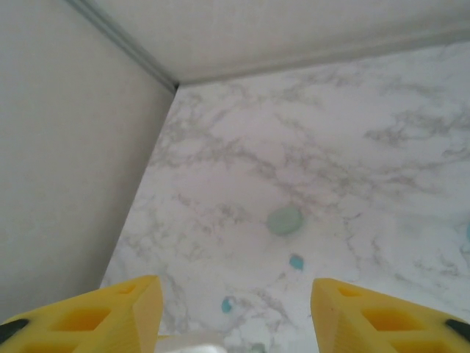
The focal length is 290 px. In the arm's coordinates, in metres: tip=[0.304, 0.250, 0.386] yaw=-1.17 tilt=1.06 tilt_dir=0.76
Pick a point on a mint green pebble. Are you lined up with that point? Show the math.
Mint green pebble: pixel (284, 220)
Spot straight below the gripper: (391, 326)
Error right in the picture ≈ -0.131 m
Error up in the picture ≈ 0.166 m
Picture right, in the arm's axes = (cos(yaw), sin(yaw)) = (cos(-1.17), sin(-1.17)) = (0.390, -0.921)
Picture up, in the arm's axes = (-sin(yaw), cos(yaw)) = (0.921, 0.390)
Move = error right × picture right + error up × picture up = -0.131 × (0.390, -0.921) + 0.166 × (0.921, 0.390) = (0.102, 0.185) m
Target = tip + move = (0.304, 0.250) + (0.102, 0.185) = (0.406, 0.435) m
Length of the move = √(0.102² + 0.185²) = 0.211 m
Lined up (within 0.02 m)? 0.211 ≥ 0.02, so no
